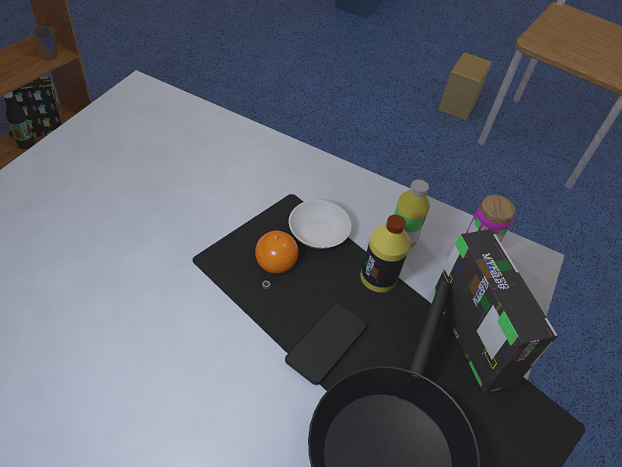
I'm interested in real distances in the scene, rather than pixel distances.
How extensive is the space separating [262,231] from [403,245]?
0.282 metres

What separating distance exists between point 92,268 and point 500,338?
676mm

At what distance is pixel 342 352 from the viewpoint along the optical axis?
3.002ft

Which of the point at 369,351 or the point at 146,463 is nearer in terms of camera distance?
the point at 146,463

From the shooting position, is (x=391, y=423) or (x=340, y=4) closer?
(x=391, y=423)

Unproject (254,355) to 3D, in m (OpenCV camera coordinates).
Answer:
(-0.090, 0.194, 0.907)

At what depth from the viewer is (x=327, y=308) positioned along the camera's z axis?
3.201 feet

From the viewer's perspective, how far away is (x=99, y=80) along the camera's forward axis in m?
2.372

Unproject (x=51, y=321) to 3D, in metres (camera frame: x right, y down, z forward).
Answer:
(-0.414, 0.141, 0.910)

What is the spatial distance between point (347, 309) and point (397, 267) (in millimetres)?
111

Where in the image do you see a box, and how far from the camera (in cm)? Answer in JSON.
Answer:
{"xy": [493, 312], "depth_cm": 83.8}

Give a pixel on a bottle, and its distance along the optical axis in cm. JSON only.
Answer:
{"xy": [414, 208], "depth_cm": 99.9}

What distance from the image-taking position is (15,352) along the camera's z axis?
2.858ft

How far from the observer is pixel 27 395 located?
2.729 feet

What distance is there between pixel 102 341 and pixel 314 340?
33.5 cm

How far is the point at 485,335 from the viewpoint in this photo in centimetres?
86.9

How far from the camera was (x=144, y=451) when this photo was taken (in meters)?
0.797

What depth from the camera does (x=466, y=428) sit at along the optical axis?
821 millimetres

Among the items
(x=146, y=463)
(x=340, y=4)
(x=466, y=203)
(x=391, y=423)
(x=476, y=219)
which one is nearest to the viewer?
(x=146, y=463)
